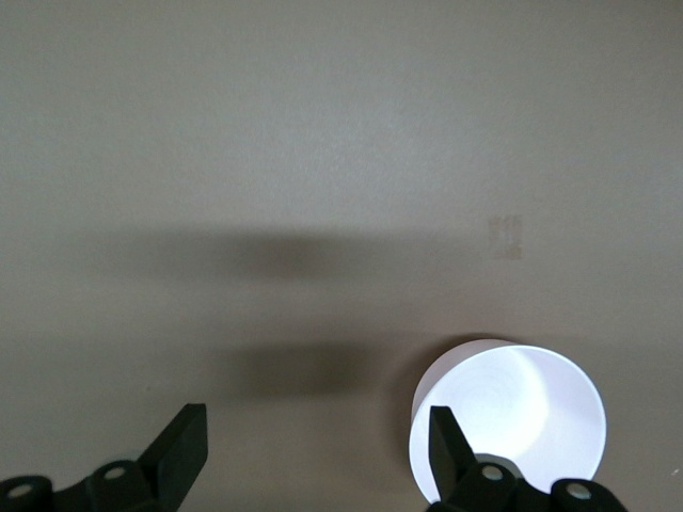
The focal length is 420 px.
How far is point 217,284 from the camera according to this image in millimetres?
259

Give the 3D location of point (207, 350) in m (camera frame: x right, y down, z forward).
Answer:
(-0.088, 0.058, 0.266)

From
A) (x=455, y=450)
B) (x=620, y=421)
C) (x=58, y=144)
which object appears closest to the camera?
(x=455, y=450)

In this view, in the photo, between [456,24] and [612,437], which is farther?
[612,437]

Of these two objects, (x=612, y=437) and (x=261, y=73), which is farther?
(x=612, y=437)

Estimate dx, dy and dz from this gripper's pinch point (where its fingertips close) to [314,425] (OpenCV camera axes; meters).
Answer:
(-0.010, 0.049, 0.115)

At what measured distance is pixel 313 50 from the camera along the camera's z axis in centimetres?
23.9

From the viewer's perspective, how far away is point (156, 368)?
0.27m

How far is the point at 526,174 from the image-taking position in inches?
10.23

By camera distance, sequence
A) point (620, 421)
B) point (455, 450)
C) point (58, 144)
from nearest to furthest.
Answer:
1. point (455, 450)
2. point (58, 144)
3. point (620, 421)

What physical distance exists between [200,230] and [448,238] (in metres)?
0.15

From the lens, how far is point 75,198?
245 mm

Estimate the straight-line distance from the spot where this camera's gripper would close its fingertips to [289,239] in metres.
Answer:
0.12

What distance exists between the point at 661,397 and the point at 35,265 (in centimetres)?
42.7

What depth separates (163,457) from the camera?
11.6 centimetres

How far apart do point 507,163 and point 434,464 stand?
19.0 centimetres

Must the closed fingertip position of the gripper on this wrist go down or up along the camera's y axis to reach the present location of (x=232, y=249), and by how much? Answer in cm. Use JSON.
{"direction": "up", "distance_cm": 6.9}

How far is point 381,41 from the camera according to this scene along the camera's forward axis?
24.0 centimetres

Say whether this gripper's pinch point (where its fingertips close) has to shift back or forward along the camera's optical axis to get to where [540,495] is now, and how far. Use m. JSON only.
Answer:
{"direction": "back", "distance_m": 0.060}

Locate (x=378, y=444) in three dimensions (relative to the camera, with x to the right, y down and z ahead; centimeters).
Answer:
(2.3, 12.7, 28.4)

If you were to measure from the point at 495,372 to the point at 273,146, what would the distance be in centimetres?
20.7

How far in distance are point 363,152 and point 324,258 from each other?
0.229ft

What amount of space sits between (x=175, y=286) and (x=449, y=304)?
0.18 metres

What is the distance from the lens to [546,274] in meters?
0.27

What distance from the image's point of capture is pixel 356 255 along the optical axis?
262mm

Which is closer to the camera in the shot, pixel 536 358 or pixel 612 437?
pixel 536 358

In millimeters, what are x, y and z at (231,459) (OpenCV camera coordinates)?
(-77, 135, 279)
